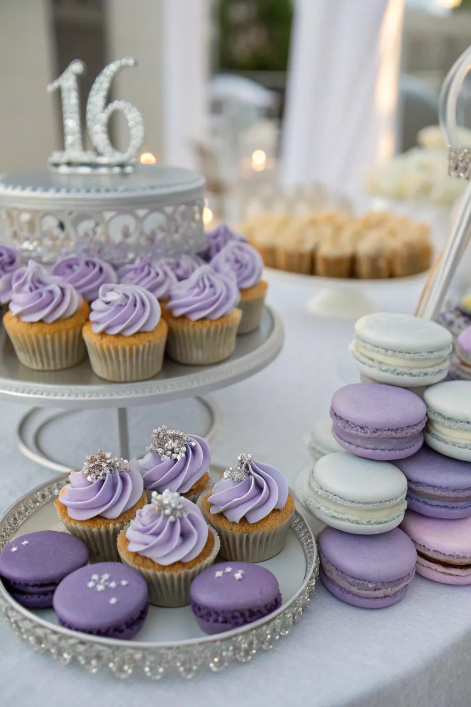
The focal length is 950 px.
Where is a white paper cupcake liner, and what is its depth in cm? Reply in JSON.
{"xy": [174, 580], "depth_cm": 50.5}
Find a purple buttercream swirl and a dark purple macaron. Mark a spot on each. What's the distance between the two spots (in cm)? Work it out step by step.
Purple buttercream swirl: pixel (168, 534), depth ≈ 50.6 cm
Dark purple macaron: pixel (103, 600), depth ≈ 48.7 cm
Gap in the image plane ≈ 4.4 cm
Depth gap = 50.6 − 48.7 = 1.9 cm
Straight-line distance = √(gap in the image plane² + depth gap²) = √(4.4² + 1.9²) = 4.8 cm
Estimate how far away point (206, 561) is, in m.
0.514
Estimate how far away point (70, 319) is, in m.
0.656
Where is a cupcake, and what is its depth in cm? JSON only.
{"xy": [168, 547], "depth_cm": 50.4}
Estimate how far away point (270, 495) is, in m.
0.542
